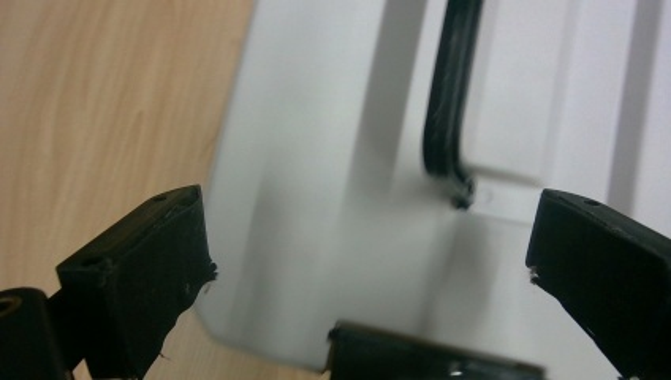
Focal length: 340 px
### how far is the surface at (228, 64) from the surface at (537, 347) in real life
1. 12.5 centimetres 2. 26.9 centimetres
2. 26.9 centimetres

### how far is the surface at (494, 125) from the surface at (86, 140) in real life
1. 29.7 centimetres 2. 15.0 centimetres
1. 29.7 centimetres

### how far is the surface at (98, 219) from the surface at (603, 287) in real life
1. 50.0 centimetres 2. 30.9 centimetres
2. 30.9 centimetres

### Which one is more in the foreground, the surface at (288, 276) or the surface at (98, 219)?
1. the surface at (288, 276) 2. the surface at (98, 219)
1. the surface at (288, 276)

